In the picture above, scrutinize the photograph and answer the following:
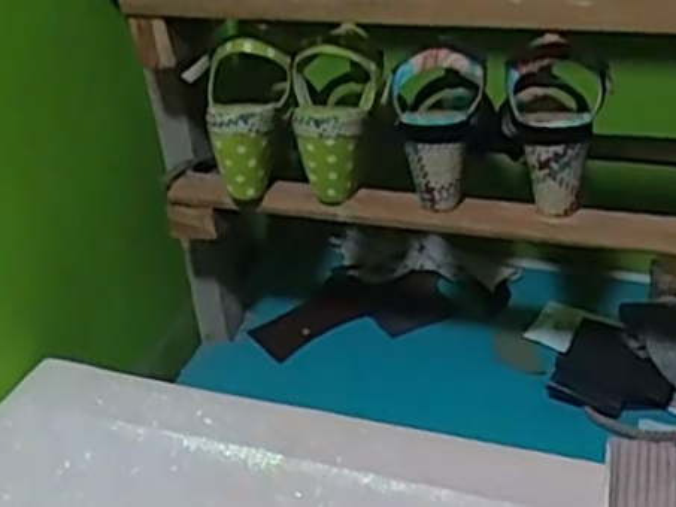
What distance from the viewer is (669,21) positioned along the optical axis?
70.6 cm

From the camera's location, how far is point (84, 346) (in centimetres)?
93.1

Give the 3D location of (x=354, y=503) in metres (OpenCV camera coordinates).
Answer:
(0.012, 0.188, 0.709)

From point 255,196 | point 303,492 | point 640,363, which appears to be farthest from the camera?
point 640,363

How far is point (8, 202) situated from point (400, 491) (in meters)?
0.421

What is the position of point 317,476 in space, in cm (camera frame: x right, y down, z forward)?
(-1.6, 17.3, 73.0)

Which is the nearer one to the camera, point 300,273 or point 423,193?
point 423,193

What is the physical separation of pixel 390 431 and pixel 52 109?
41.7 centimetres

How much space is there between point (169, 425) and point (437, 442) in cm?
22.2

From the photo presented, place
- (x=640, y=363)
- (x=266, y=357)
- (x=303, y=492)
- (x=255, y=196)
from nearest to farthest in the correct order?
1. (x=303, y=492)
2. (x=255, y=196)
3. (x=640, y=363)
4. (x=266, y=357)

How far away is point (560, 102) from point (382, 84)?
0.208 metres

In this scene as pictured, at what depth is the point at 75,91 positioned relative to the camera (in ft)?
2.839

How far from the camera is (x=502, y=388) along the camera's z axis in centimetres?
104.0

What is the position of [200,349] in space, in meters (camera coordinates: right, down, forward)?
(-0.161, 0.113, 1.101)

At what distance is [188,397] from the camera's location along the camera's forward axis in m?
0.800

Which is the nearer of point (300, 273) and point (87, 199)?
point (87, 199)

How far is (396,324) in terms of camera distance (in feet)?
3.684

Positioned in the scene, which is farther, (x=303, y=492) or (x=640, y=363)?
(x=640, y=363)

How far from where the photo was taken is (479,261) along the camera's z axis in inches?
47.69

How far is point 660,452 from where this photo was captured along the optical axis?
2.278ft

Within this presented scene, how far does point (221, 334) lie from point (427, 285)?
0.274 meters

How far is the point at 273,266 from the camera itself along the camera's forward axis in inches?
49.08

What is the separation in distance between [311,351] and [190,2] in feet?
1.485
